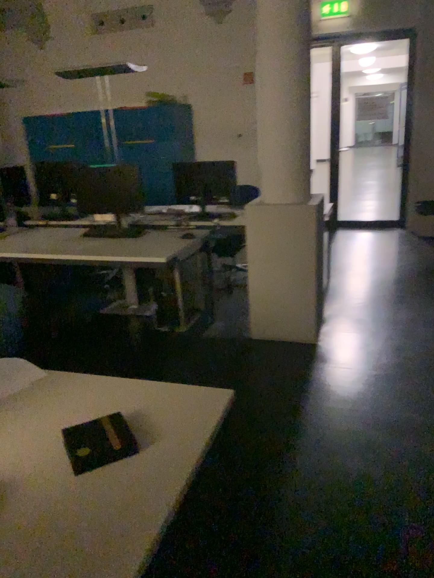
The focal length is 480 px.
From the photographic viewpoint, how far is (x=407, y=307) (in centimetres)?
381

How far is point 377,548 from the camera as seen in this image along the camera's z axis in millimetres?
1701

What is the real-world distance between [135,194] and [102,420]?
2.53m

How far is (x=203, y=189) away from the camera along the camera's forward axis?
3.98 m

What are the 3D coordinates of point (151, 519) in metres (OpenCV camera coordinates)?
(-0.13, 0.47, 0.95)

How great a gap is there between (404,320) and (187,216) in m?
1.88

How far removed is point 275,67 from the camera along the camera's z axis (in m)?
2.90

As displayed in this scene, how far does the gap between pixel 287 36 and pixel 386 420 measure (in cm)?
227

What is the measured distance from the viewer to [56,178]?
457 cm

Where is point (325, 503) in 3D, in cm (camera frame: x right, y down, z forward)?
(44, 88, 192)

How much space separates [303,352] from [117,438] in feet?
7.25

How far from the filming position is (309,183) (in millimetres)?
3240

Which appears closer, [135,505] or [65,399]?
[135,505]

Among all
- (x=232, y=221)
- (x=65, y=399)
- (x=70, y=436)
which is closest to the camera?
(x=70, y=436)

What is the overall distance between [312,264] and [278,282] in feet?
0.88

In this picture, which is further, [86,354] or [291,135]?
[86,354]

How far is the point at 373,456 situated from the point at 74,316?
2.72 m

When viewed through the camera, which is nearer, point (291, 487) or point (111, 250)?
point (291, 487)

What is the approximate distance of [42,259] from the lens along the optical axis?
3209 millimetres

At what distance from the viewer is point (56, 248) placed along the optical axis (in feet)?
10.9

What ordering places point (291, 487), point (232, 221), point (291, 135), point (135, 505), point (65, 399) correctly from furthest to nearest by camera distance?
1. point (232, 221)
2. point (291, 135)
3. point (291, 487)
4. point (65, 399)
5. point (135, 505)

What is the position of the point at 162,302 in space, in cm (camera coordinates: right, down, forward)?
(-37, 14, 335)

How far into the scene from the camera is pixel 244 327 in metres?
3.62
